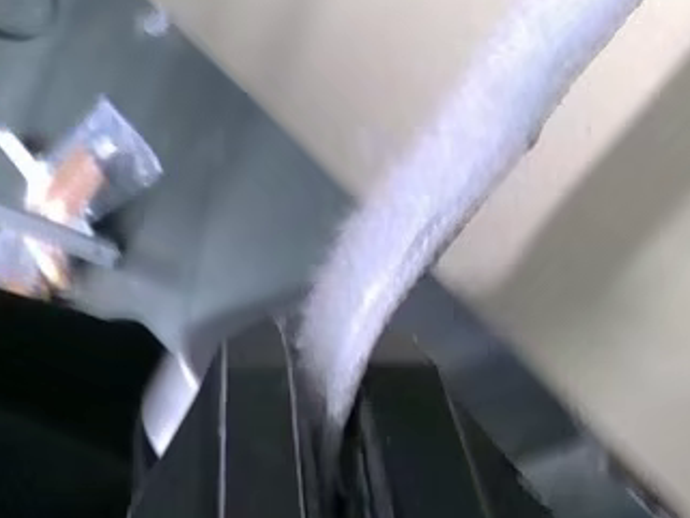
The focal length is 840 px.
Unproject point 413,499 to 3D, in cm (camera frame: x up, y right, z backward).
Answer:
(-1.9, 0.5, -6.4)

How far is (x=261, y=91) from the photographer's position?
0.647ft

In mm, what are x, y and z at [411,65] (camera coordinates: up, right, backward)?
(37, 12, -168)

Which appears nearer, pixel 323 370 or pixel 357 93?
pixel 323 370

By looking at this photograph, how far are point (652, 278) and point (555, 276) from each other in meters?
0.015

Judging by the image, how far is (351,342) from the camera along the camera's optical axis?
2.98 inches

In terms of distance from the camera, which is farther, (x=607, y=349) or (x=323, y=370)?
(x=607, y=349)

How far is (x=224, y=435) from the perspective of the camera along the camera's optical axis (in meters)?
0.068

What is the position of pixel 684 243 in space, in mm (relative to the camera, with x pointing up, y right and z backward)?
(2, 50, -132)

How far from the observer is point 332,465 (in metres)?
0.072

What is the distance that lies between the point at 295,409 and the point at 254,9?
0.155 m

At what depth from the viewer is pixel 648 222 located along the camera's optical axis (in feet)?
0.445

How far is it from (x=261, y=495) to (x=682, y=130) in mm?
101

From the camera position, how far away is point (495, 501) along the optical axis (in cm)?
6.6

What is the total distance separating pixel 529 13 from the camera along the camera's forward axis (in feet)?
0.241

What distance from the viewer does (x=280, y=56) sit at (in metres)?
0.195

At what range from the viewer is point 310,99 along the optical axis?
185 mm

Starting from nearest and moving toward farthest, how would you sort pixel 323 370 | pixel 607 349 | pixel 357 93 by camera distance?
1. pixel 323 370
2. pixel 607 349
3. pixel 357 93

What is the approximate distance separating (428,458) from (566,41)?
0.119 ft

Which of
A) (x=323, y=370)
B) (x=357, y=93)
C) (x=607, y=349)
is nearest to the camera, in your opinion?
(x=323, y=370)

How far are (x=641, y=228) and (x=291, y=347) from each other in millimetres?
78
